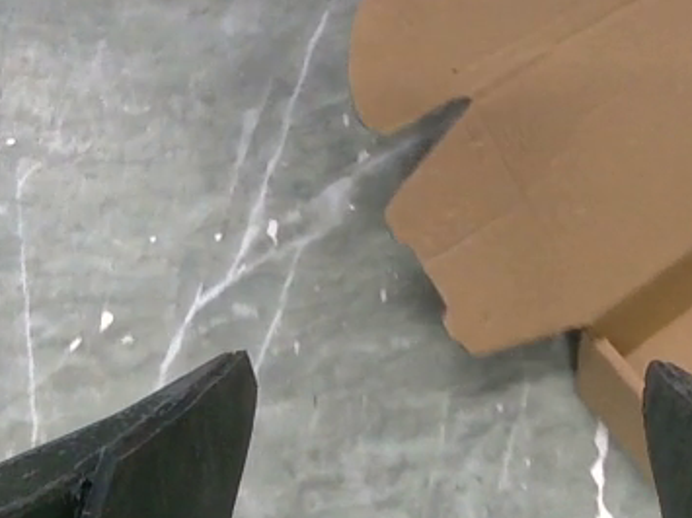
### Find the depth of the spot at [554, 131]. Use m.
0.237 m, roughly.

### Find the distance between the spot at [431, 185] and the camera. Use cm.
The depth is 23.9 cm.

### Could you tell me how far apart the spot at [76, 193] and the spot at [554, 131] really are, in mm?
That's roughly 171 mm.

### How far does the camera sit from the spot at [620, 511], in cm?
29.7 cm.

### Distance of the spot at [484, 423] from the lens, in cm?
The spot at [484, 423] sits about 29.6 cm away.

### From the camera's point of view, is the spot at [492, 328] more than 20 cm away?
Yes

